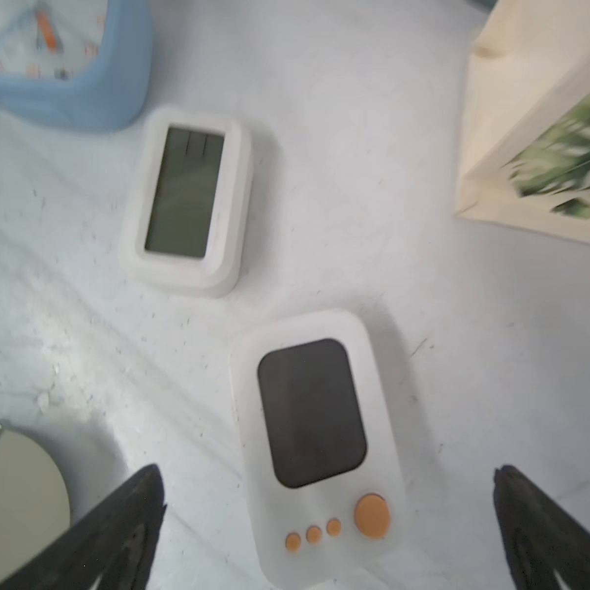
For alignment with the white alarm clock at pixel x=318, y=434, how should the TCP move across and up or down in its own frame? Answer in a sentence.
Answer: The sideways and vertical offset from the gripper's axis to the white alarm clock at pixel x=318, y=434 is 0.2 inches to the left and 1.2 inches down.
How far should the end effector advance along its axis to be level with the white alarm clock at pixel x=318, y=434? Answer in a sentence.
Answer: In the pointing direction, the distance still to close between the jaws and the white alarm clock at pixel x=318, y=434 is 1.7 inches.
